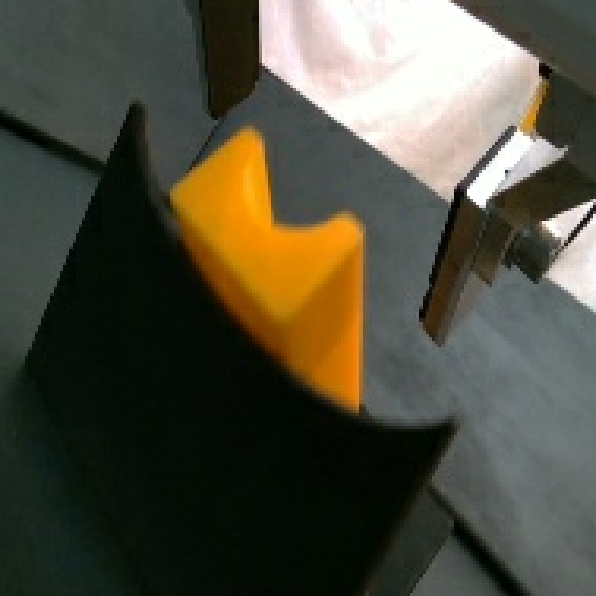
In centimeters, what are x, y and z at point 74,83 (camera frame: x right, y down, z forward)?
(-17.0, -12.3, 37.0)

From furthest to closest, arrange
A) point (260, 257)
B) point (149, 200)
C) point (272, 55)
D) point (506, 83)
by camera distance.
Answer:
point (272, 55) → point (506, 83) → point (149, 200) → point (260, 257)

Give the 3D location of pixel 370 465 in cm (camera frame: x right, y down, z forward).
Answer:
(1.5, 2.6, 10.3)

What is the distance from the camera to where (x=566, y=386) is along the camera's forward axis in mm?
357

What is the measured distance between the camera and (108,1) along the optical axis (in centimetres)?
40.6

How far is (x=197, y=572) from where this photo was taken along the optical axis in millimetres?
121

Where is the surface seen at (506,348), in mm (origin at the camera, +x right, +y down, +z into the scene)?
(157, 28, 373)

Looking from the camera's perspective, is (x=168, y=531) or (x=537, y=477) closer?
(x=168, y=531)

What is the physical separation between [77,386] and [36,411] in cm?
1.4

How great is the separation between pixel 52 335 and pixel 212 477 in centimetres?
7.4

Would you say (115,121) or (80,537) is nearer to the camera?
(80,537)

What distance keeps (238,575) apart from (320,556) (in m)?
0.022

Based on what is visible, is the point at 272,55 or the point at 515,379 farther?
the point at 272,55

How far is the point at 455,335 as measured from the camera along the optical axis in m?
0.378

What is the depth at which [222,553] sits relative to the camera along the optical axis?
4.63 inches

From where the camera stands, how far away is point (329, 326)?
127 millimetres

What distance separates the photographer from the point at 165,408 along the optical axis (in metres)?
0.132

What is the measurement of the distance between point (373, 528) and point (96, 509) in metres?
0.081

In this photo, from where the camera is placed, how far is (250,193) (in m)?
0.132

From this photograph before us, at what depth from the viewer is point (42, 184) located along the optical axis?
29.9 centimetres

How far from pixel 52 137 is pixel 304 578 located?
1.082 feet

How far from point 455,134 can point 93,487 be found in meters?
0.554

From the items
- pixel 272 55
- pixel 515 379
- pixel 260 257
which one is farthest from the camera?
pixel 272 55
